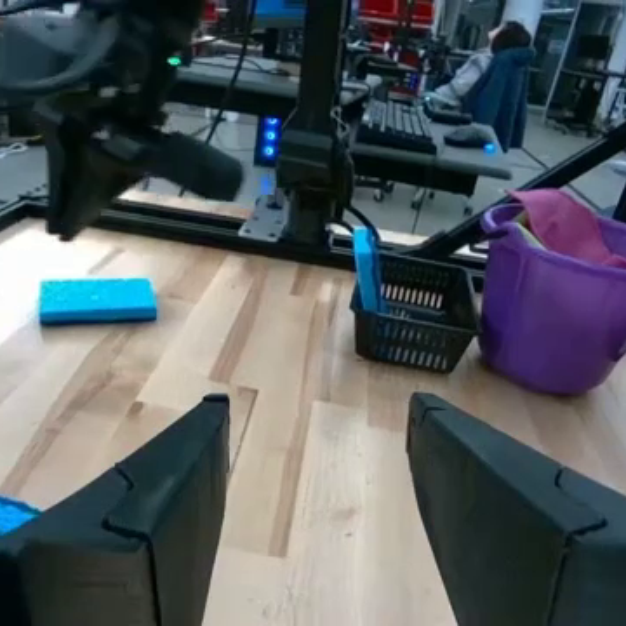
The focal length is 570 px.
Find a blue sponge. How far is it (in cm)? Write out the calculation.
Position in the image: (96, 298)
Edges: (40, 302), (155, 298)
Apparent size = √((155 - 40)² + (302 - 298)²) = 115 px
Real size ≈ 10.2 cm
Depth = focal length · real size / apparent size = 570 · 10.2 / 115 = 50.6 cm
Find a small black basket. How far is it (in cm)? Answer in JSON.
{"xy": [416, 336], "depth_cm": 48.8}
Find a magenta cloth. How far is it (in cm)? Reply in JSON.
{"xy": [564, 223], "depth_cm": 51.0}
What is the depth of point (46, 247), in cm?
64.8
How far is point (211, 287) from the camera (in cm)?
60.6
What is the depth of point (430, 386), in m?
0.48
